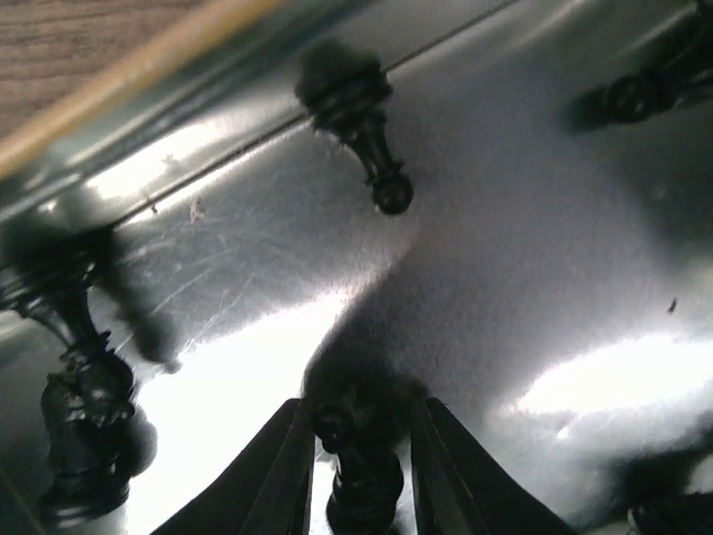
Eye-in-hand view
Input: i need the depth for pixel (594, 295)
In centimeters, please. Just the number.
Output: 8.7
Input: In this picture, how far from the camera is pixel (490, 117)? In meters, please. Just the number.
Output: 0.083
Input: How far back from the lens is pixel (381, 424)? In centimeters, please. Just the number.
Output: 9.7
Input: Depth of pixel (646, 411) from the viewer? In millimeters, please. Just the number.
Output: 91
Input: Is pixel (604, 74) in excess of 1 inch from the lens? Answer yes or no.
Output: Yes.
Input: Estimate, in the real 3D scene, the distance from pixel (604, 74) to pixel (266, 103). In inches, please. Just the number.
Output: 2.4
